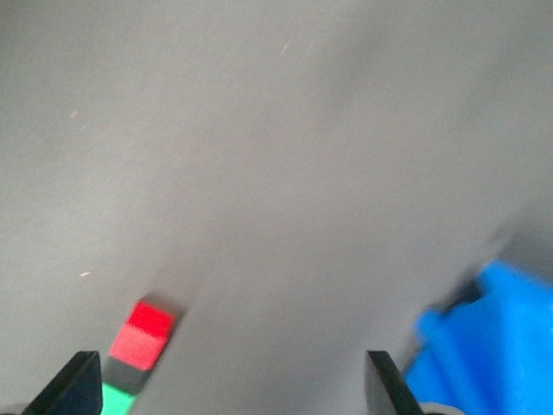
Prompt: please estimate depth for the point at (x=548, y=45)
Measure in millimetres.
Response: 318 millimetres.

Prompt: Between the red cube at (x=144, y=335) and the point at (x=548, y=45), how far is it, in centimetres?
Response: 36.7 centimetres.

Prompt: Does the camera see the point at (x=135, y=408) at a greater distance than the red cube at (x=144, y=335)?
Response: Yes.

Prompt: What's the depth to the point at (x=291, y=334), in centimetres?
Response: 39.2 centimetres.

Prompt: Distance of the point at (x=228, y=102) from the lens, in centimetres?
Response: 32.6 centimetres.

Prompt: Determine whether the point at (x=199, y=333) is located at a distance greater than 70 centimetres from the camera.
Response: No.

